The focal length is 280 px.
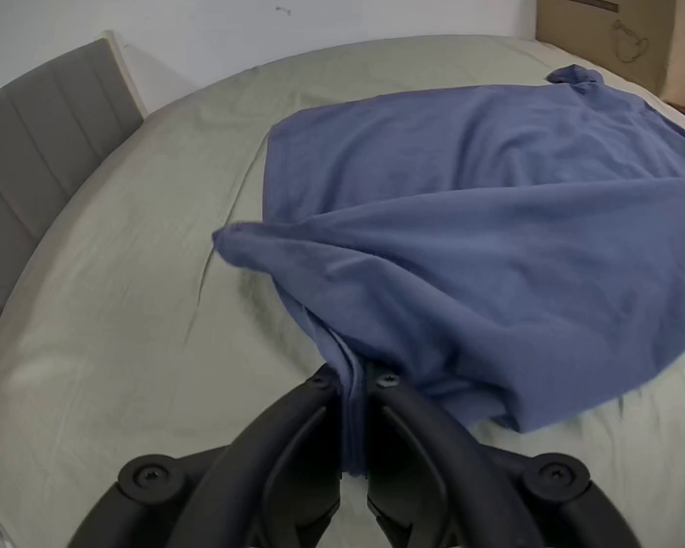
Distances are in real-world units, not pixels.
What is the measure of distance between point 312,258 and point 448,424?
94 millimetres

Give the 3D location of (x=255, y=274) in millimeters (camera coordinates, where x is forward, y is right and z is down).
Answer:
(168, -53, 1)

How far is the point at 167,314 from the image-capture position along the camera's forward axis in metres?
0.163

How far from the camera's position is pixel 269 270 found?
0.142 meters

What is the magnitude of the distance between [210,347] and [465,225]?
0.154 metres

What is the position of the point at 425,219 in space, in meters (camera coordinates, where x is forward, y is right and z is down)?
(0.139, 0.043, -0.028)

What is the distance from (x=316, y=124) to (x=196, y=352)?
24.0cm

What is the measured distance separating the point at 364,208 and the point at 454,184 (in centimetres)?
7.1

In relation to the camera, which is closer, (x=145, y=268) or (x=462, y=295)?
(x=462, y=295)

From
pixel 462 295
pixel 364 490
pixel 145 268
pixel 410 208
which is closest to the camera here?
pixel 364 490

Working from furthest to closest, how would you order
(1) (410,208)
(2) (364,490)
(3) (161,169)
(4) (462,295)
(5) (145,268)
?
1. (3) (161,169)
2. (5) (145,268)
3. (1) (410,208)
4. (4) (462,295)
5. (2) (364,490)

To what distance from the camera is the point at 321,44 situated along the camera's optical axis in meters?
0.692

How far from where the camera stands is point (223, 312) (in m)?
0.155

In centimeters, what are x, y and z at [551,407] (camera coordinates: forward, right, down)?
(8.7, 8.6, 5.9)

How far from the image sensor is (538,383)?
0.089 meters

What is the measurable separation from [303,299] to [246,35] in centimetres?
96.0

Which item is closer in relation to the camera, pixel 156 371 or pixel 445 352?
pixel 445 352

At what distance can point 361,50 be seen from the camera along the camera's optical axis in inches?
22.04

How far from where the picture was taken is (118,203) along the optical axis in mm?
298

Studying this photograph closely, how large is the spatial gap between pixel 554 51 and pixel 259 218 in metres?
0.976

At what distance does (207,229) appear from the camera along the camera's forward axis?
0.676 feet

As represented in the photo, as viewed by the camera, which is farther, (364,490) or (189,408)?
(189,408)

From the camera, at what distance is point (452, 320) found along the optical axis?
10.4 cm
